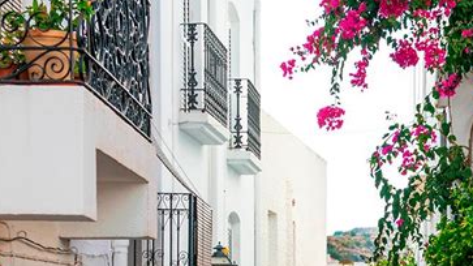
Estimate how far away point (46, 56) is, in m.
6.965
